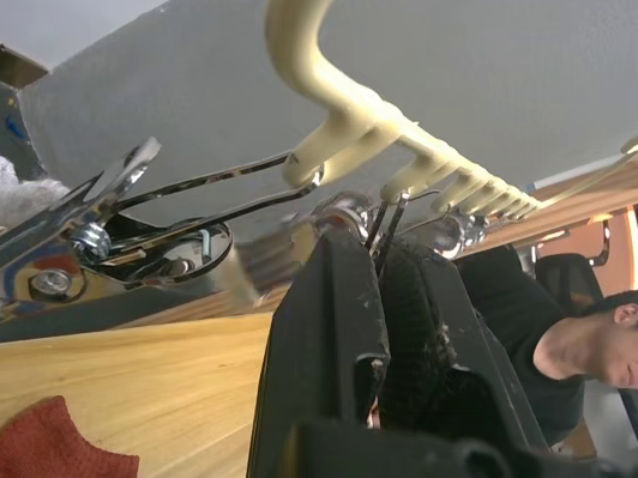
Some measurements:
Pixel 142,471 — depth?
26.8cm.
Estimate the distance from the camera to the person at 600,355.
90.2cm.
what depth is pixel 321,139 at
8.5cm.
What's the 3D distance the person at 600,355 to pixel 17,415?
97.3cm.
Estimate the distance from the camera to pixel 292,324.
7.0cm.
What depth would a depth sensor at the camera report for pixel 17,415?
22.9cm.
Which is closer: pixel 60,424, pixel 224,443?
Pixel 60,424.
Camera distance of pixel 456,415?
6.3cm.
